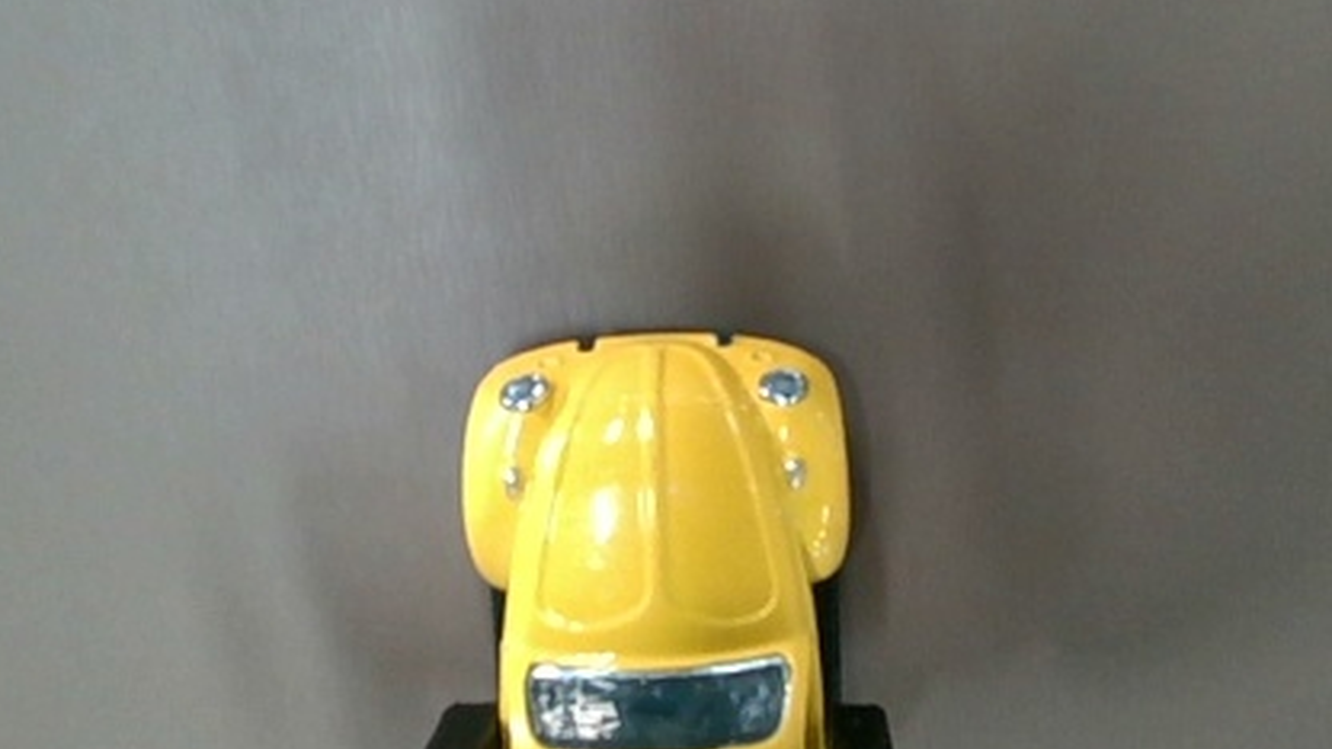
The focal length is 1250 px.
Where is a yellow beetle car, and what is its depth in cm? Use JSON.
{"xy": [654, 481], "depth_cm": 13.9}
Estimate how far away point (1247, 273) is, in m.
0.16
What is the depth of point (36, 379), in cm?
15.9
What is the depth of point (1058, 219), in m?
0.16
